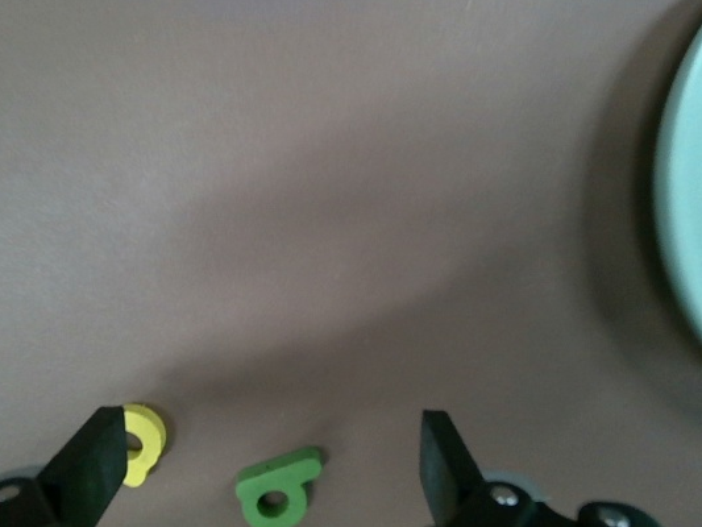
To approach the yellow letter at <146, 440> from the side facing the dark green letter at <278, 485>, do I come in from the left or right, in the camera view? right
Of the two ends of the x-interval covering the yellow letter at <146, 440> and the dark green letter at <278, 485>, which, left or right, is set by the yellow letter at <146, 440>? left
